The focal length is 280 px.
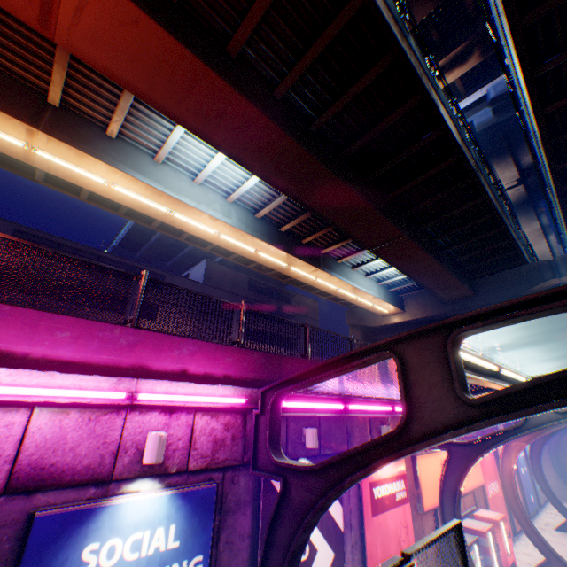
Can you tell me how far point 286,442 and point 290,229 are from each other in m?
12.2

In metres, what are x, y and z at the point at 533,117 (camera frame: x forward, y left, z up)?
(9.86, -8.70, 5.78)

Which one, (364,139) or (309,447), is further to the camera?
(364,139)

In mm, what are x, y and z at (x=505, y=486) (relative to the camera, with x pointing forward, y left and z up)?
(12883, -10085, -9239)

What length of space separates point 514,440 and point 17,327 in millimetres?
18331

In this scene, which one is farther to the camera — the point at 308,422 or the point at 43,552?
the point at 308,422

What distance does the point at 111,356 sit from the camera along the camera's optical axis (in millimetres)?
4723

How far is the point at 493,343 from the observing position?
31.4m

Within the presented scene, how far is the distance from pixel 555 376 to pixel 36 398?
601 centimetres

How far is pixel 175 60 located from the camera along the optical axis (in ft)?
23.6

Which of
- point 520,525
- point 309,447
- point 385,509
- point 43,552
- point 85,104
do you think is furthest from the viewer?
point 520,525

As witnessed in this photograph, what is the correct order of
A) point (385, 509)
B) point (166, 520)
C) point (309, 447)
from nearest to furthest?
1. point (166, 520)
2. point (309, 447)
3. point (385, 509)

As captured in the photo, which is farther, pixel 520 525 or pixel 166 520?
pixel 520 525

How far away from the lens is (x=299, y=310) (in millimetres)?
39344

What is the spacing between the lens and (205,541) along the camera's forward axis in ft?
15.7

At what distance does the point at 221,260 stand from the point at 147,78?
48.0 metres

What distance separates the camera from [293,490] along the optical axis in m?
4.44

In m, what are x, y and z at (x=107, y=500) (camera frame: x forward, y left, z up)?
(4.07, 2.52, -3.12)

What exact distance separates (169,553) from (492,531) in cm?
1251

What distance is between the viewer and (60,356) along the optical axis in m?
4.27

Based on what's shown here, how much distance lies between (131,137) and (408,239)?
13.2 m

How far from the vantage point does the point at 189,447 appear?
5109 millimetres

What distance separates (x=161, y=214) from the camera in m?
13.0
